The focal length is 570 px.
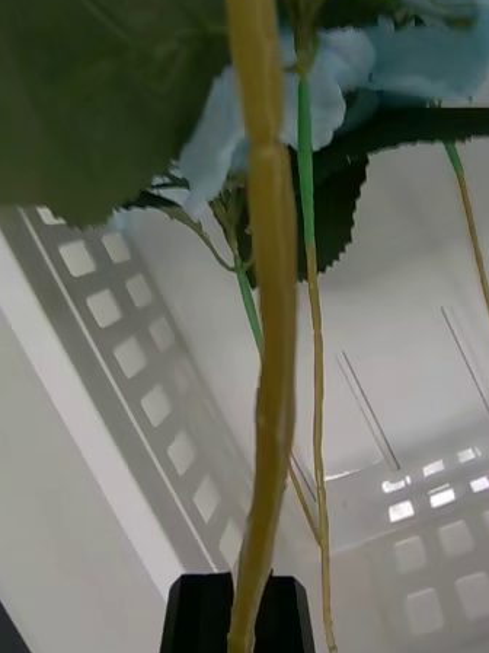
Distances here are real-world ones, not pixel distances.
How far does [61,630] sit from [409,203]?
0.360m

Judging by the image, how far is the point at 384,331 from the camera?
0.304 meters

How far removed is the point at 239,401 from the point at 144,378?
0.073 meters

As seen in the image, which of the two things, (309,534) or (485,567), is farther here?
(309,534)

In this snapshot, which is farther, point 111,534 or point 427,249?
point 111,534

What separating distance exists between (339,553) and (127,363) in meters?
0.169

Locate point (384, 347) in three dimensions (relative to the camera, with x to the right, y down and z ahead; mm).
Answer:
(75, 11, 306)

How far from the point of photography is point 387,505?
324mm

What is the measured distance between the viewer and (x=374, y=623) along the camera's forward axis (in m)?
0.274

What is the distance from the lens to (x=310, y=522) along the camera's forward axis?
0.332 m

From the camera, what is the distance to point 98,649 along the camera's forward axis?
395 millimetres

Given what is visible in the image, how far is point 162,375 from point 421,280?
14.1 cm

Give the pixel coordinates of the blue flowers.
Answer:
(374, 59)

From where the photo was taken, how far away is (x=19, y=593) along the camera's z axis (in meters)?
0.396

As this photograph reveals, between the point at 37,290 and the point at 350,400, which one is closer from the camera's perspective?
the point at 37,290

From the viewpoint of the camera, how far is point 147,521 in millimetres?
236

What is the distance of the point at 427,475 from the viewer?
12.50 inches

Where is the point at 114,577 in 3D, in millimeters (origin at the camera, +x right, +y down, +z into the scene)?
(-85, 165, 377)
